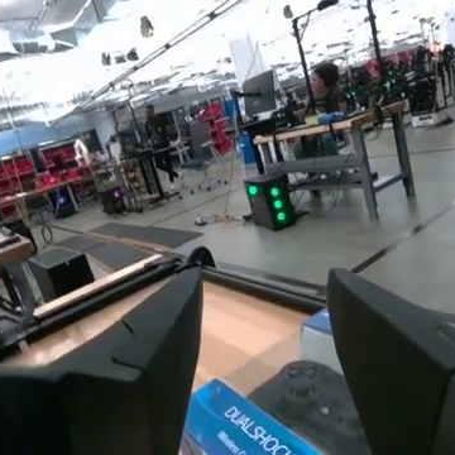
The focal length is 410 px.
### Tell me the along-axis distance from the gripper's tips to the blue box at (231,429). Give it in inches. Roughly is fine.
5 inches.

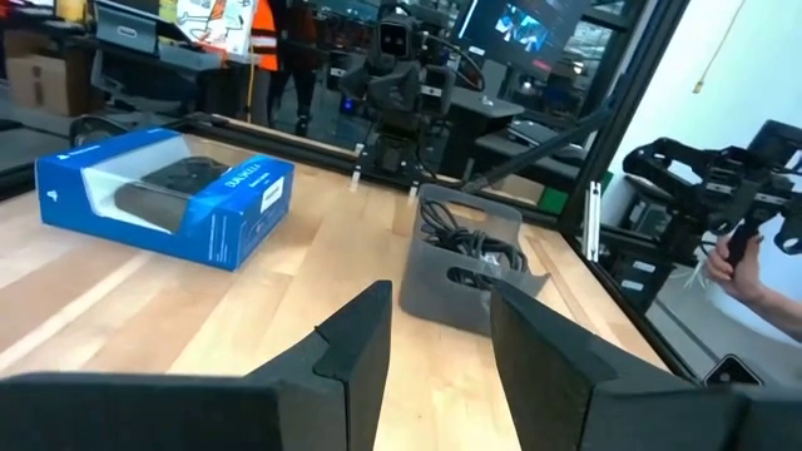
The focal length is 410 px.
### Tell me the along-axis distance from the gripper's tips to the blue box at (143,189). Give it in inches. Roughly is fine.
10 inches.

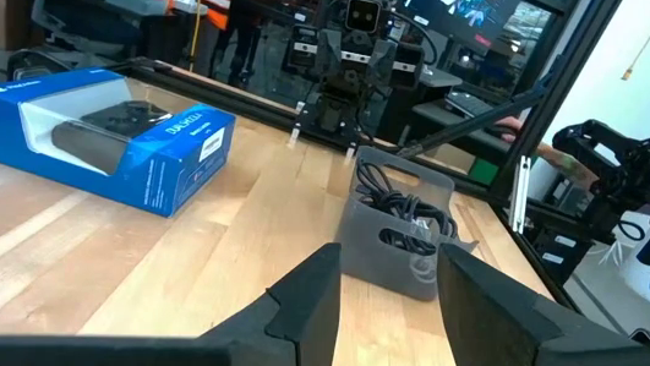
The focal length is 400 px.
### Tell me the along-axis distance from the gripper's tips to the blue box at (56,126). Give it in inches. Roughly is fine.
10 inches.

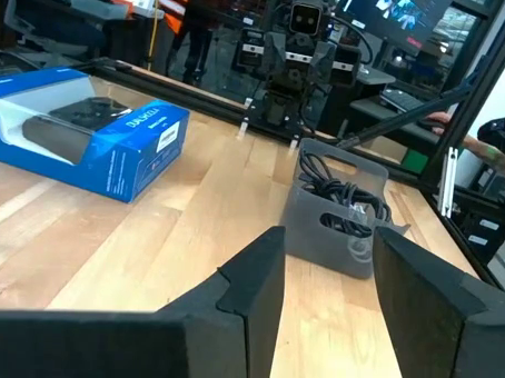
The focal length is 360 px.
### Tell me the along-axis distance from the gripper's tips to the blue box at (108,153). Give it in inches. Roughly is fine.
10 inches.

